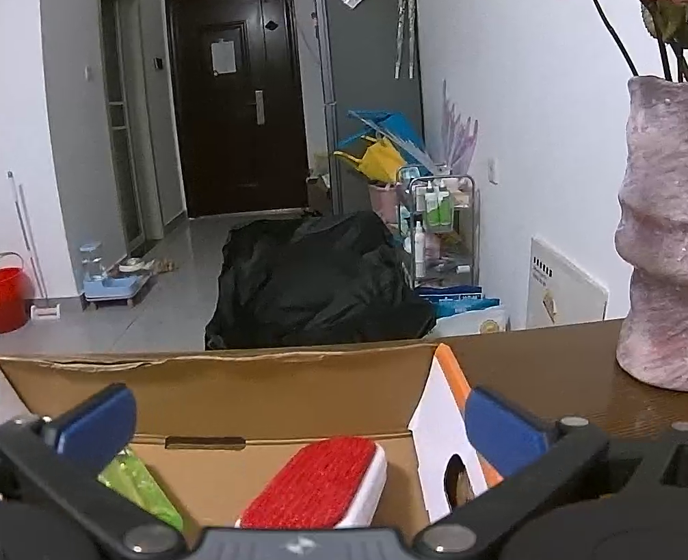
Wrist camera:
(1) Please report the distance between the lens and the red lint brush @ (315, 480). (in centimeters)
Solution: Around 23.8 centimetres.
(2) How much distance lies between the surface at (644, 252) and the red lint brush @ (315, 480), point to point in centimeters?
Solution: Around 28.9 centimetres.
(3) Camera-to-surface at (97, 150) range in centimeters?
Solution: Around 287.2 centimetres.
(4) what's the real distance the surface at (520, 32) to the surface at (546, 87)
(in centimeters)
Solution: Around 21.8 centimetres.
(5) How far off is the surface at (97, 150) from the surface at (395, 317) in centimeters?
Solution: Around 245.9 centimetres.
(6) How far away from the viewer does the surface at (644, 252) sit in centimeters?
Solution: Around 34.0 centimetres.
